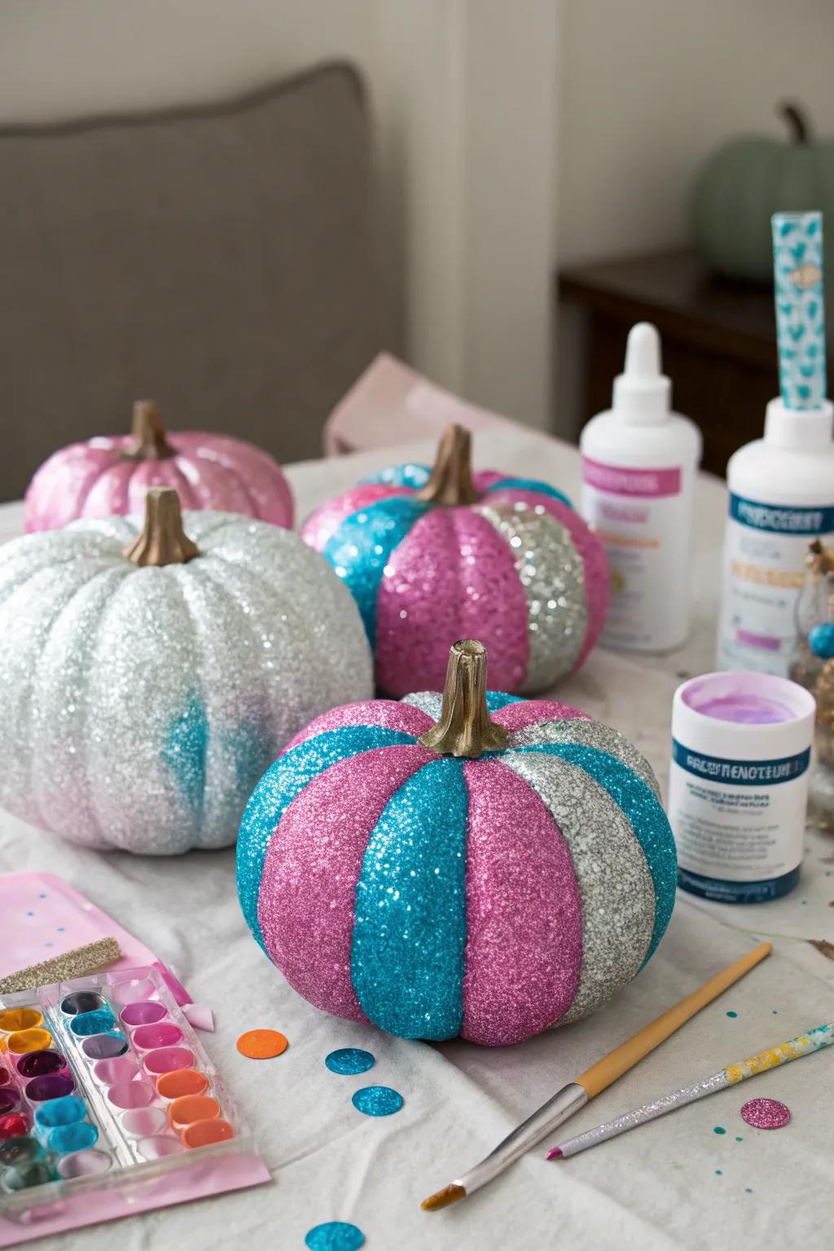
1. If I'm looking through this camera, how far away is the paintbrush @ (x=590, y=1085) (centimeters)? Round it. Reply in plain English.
Relative to the camera, the paintbrush @ (x=590, y=1085) sits at a depth of 68 cm.
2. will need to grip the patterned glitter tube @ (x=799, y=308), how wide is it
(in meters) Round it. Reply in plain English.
Edge to edge, the patterned glitter tube @ (x=799, y=308) spans 0.02 m.
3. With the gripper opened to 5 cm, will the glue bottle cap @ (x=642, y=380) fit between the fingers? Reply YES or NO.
YES.
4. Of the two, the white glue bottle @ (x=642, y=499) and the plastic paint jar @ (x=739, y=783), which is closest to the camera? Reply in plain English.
Of the white glue bottle @ (x=642, y=499) and the plastic paint jar @ (x=739, y=783), nearest the camera position is the plastic paint jar.
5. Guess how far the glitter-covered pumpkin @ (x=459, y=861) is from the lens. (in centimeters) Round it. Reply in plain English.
The distance from the camera to the glitter-covered pumpkin @ (x=459, y=861) is 68 cm.
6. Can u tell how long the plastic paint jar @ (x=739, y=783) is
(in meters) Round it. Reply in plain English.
In real life, the plastic paint jar @ (x=739, y=783) is about 0.08 m long.
